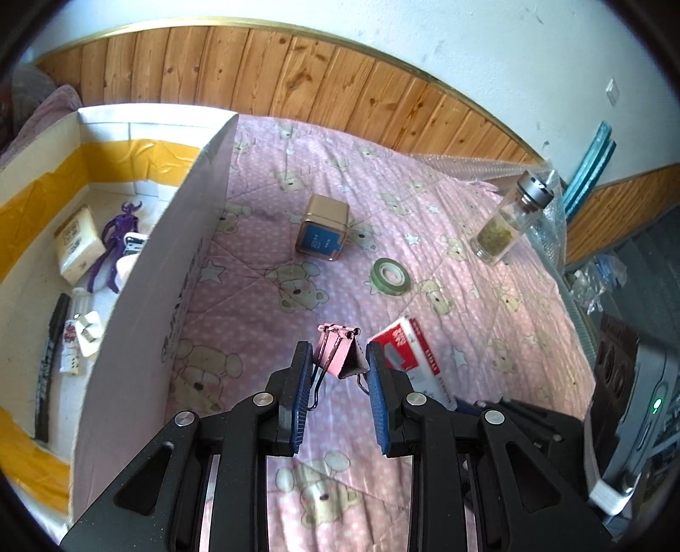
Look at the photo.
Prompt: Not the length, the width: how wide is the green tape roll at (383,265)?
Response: Probably around 4.8 centimeters.

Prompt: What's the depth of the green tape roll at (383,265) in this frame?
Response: Approximately 30.7 centimeters.

